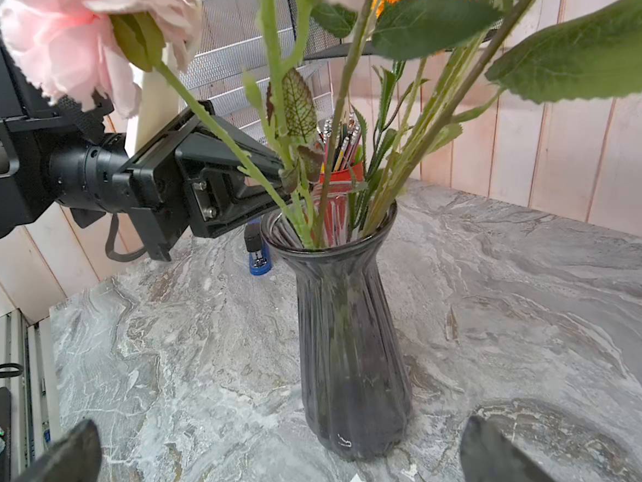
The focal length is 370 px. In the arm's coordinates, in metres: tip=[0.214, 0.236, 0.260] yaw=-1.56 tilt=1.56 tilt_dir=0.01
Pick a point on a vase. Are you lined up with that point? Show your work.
Vase: at (354, 370)
Going straight down, the gripper lands: below the picture
Gap right in the picture ≈ 0.024 m
Gap up in the picture ≈ 0.147 m
Picture right, in the arm's axes = (cos(yaw), sin(yaw)) = (cos(-1.56), sin(-1.56)) = (0.011, -1.000)
Picture up, in the arm's axes = (-sin(yaw), cos(yaw)) = (1.000, 0.011)
Move = gap right · picture right + gap up · picture up = 0.024 · (0.011, -1.000) + 0.147 · (1.000, 0.011) = (0.147, -0.022) m
Target = tip + move = (0.214, 0.236) + (0.147, -0.022) = (0.361, 0.214) m
Distance to move = √(0.147² + (-0.022)²) = 0.149 m
Lined up (within 0.02 m)? 0.149 ≥ 0.02, so no
